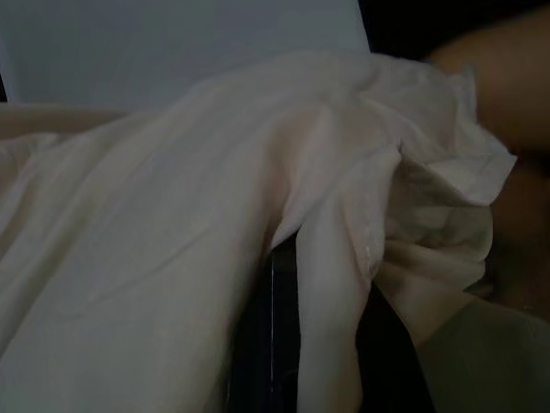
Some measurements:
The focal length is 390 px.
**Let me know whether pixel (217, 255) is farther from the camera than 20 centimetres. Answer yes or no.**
no

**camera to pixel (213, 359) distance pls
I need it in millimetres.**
around 68 millimetres

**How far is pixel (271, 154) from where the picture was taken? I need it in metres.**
around 0.098 metres

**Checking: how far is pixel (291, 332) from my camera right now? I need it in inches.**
around 2.6 inches

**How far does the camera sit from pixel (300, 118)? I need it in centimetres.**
around 10.7 centimetres

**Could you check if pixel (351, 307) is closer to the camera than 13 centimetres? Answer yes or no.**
yes

